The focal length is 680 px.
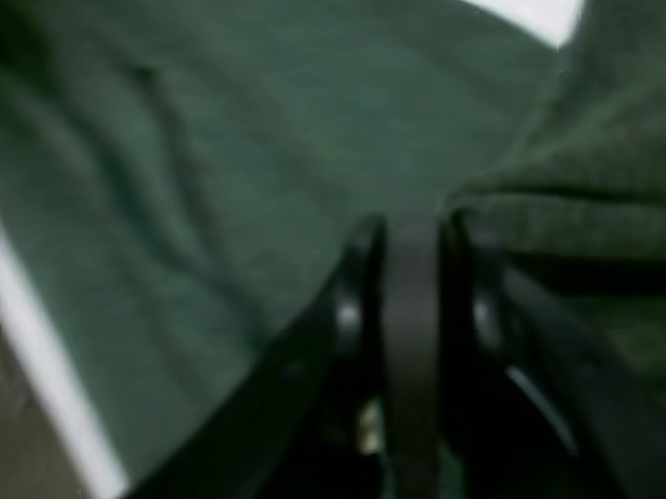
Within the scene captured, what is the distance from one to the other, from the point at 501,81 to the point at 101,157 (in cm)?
15.1

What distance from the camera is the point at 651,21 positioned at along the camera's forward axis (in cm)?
15.1

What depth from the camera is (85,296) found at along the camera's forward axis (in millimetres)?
254

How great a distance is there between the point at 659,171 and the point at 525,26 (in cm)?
6.4

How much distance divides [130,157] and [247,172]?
2.17 inches

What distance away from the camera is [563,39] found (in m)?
0.170

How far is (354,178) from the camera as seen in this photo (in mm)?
201

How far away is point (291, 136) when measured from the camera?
0.218m

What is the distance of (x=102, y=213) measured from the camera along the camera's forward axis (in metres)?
0.258

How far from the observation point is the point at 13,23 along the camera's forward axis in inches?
12.40

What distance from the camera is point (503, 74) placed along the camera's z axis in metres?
0.181

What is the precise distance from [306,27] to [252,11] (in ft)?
0.082

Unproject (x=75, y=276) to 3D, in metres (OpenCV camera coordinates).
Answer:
(-0.086, 0.010, 0.259)

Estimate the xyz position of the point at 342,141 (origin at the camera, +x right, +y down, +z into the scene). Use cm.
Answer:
(0.4, -3.1, 20.6)

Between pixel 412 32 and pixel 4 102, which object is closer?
pixel 412 32

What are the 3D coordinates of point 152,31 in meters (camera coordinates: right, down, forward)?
(-0.061, -0.076, 0.266)

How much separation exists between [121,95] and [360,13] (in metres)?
0.100

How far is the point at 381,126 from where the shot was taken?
199mm

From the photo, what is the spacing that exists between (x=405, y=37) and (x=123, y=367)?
0.449 feet
